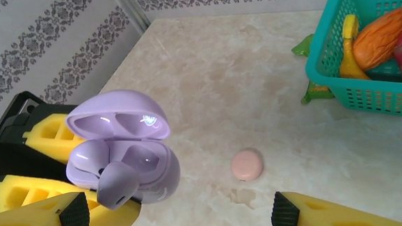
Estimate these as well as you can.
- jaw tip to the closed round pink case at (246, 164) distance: 0.349 m
